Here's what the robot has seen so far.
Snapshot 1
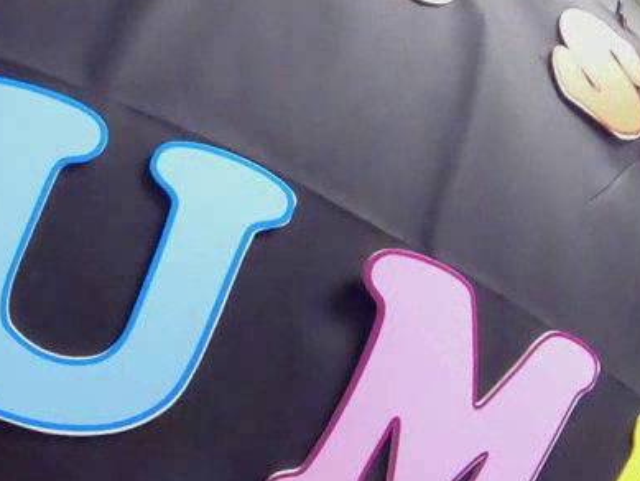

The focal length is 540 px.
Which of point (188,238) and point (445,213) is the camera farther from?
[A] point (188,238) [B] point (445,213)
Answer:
[B] point (445,213)
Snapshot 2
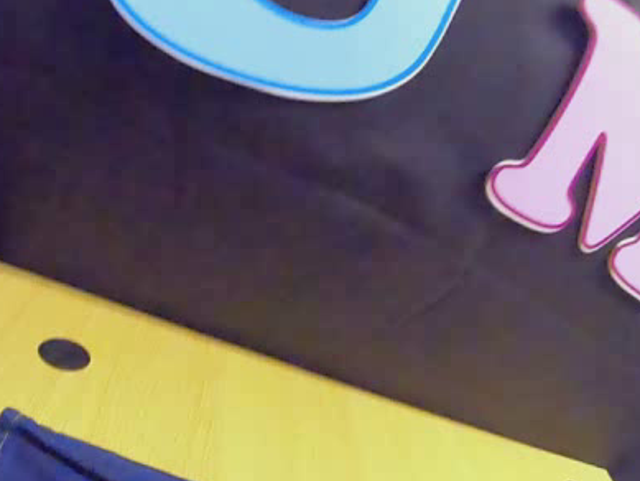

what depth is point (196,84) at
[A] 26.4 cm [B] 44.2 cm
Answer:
[B] 44.2 cm
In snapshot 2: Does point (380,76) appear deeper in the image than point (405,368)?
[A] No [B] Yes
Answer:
[A] No
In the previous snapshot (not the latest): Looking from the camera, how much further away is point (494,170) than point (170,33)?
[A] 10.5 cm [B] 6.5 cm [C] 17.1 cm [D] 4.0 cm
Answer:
[A] 10.5 cm
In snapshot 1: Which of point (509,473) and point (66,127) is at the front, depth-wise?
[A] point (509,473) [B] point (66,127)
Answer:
[B] point (66,127)
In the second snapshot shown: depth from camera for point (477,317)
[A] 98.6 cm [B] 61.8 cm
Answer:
[B] 61.8 cm
